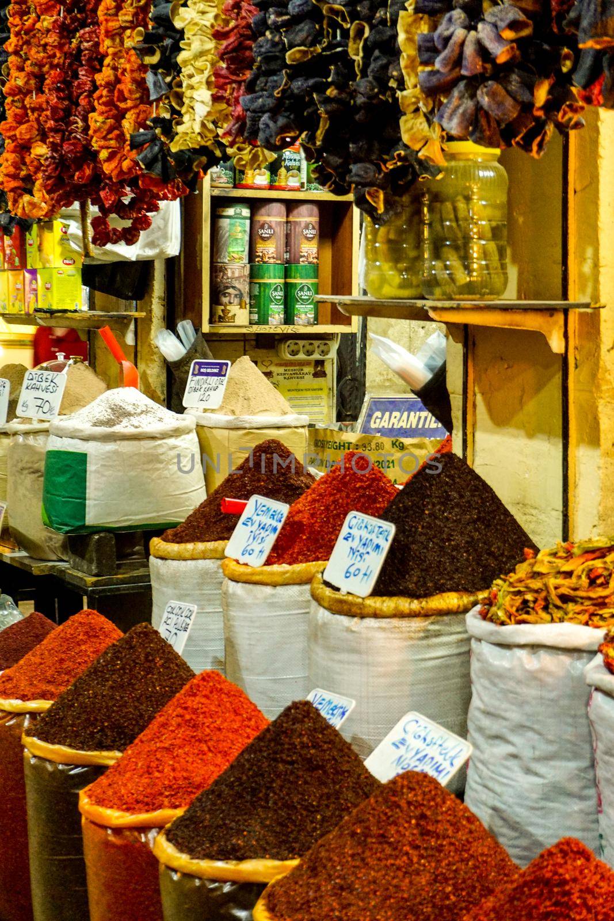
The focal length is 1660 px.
Is it the case that the white price tag seen at x=419, y=750 is closer to the camera than the large glass jar seen at x=465, y=225?
yep
What's the camera's distance to the white woven sack seen at x=531, y=735? Roughly is fine.
approximately 11 ft
Guess how far the spot at x=408, y=253 is from the lens. Roughly is fine.
approximately 14 ft
Depth estimate for the dark red chili powder pile seen at x=277, y=793, please. Roughly is fine.
approximately 10 ft
between the spot at x=587, y=610 and the spot at x=243, y=549 which is further from camera
the spot at x=243, y=549
From where this photo was taken, how far away is the spot at x=32, y=24? Roughly is fine.
approximately 17 ft
What's the as-the-crow-flies distance from the dark red chili powder pile seen at x=277, y=793 to the large glass jar seen at x=465, y=225? Roughly is fine.
approximately 5 ft
